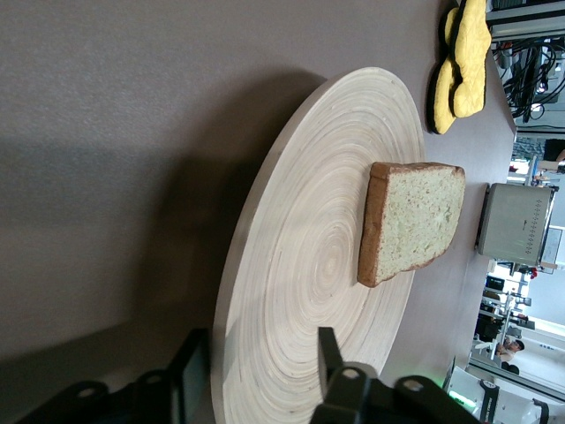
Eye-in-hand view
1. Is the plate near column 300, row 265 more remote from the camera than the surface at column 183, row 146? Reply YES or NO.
YES
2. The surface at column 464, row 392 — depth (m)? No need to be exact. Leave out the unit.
1.11
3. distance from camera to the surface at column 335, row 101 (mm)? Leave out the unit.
196
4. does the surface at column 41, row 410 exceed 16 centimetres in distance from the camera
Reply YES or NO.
NO
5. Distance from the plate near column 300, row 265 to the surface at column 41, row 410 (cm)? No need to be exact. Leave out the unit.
17
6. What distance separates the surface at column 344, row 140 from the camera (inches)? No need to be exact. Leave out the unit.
10
